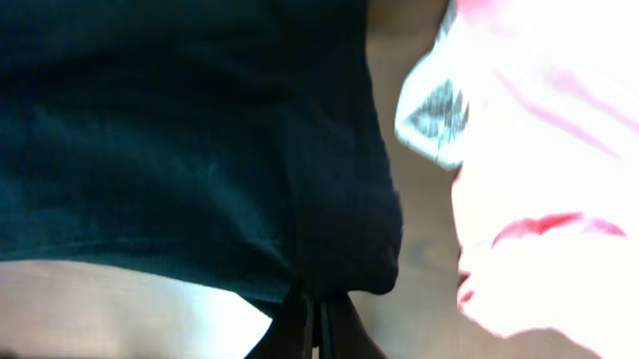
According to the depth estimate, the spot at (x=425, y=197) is 33.0 centimeters from the camera.
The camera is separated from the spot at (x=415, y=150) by 31.4 centimeters.
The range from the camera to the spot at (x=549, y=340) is 38.1 centimeters.
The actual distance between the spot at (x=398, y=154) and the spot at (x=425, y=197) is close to 5.5 centimeters.
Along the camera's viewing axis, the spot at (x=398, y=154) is 31.6 centimeters out.
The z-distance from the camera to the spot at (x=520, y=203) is 30.9 centimeters.
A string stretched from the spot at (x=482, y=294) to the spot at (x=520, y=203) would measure 11.3 centimeters.
